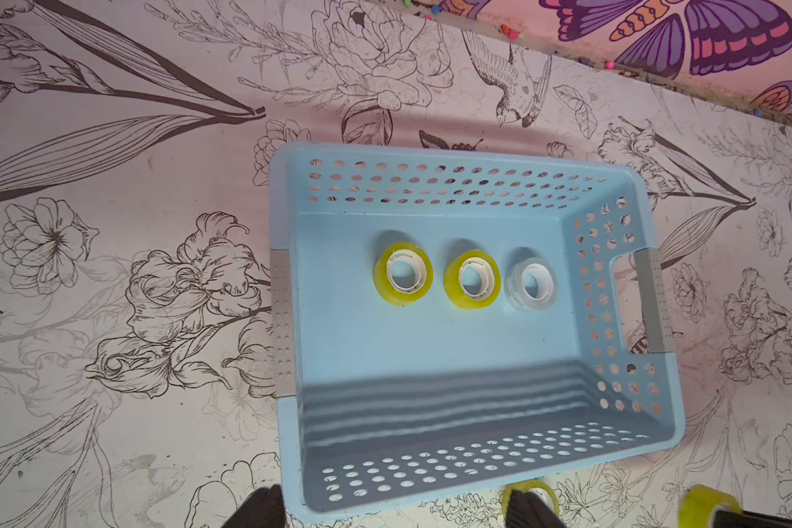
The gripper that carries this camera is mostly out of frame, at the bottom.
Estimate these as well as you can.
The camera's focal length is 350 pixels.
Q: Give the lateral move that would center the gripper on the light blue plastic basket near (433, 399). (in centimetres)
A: That's 3.1 centimetres right.
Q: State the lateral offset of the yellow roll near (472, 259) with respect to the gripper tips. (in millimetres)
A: It's 66 millimetres right.
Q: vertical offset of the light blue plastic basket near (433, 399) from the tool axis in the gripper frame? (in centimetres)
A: Move 11.3 centimetres down.
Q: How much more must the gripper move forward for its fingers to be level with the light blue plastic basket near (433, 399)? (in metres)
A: About 0.175 metres along the axis.
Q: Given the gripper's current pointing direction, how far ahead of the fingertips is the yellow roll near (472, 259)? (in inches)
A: About 9.3 inches along the axis.
